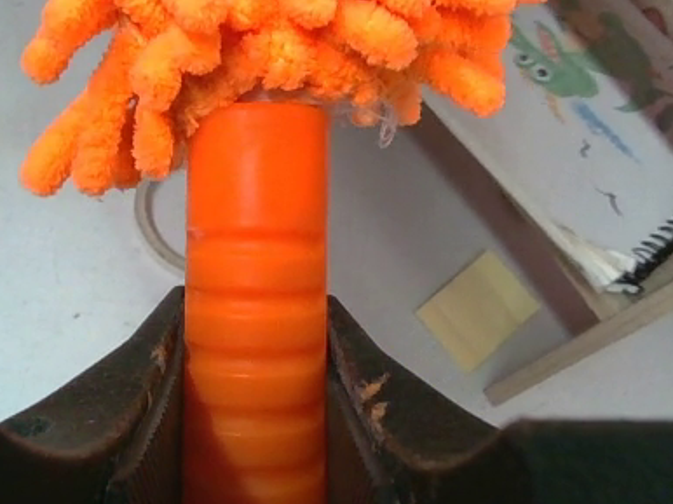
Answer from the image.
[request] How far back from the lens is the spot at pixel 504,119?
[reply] 35.8 cm
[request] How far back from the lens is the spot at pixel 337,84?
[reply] 10.6 cm
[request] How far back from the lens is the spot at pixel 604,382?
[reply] 48.5 cm
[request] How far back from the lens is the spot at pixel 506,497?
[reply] 4.2 cm
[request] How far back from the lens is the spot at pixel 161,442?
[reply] 8.3 cm
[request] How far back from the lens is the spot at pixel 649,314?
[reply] 33.2 cm
